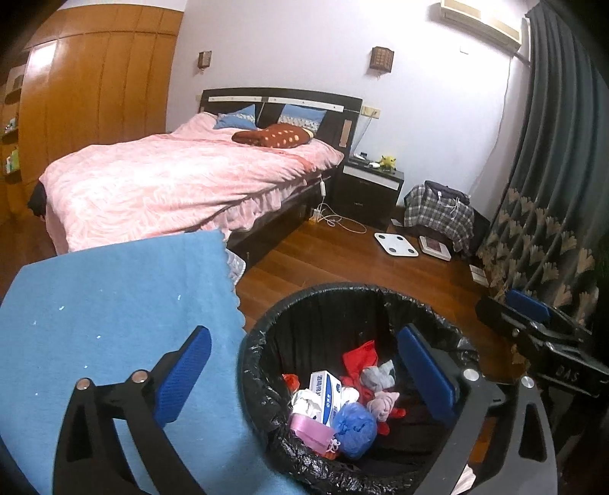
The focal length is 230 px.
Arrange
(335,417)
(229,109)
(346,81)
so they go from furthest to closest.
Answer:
(229,109), (346,81), (335,417)

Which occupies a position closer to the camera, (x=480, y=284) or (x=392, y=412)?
(x=392, y=412)

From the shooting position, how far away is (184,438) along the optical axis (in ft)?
0.54

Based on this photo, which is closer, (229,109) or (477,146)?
(477,146)

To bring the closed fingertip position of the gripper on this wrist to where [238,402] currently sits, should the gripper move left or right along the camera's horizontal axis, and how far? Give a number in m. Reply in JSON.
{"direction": "left", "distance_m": 0.073}

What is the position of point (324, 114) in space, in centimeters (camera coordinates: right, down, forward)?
(17.2, -126.6, 175.8)

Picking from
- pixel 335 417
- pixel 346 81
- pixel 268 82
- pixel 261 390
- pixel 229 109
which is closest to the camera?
pixel 261 390

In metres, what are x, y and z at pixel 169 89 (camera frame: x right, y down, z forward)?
(-1.957, -2.456, 2.270)

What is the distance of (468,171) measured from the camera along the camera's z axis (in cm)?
156.8

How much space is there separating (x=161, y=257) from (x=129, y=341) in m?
0.19

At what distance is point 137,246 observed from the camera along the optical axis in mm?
400

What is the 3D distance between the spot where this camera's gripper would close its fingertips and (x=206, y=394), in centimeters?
18.1

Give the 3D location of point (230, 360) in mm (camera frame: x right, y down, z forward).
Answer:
(-92, 125, 259)

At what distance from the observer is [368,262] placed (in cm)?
140.9

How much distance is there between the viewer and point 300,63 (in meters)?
1.66

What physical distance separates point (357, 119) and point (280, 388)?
210.3 centimetres

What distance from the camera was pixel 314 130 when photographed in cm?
175.4

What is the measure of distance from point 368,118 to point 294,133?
2.374 feet

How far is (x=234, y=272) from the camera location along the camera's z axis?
570 millimetres

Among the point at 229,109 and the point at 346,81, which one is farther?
the point at 229,109

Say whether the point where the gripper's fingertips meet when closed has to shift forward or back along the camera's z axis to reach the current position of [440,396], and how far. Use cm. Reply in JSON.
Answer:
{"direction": "back", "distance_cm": 6.3}

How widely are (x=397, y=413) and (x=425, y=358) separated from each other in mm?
325

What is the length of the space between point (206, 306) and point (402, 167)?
6.572ft

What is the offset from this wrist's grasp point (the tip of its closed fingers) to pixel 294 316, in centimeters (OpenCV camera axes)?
(-1.5, 4.9, 20.8)

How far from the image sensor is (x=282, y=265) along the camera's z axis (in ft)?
4.08

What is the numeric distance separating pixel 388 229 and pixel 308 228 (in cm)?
70.4

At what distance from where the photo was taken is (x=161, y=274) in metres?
0.35
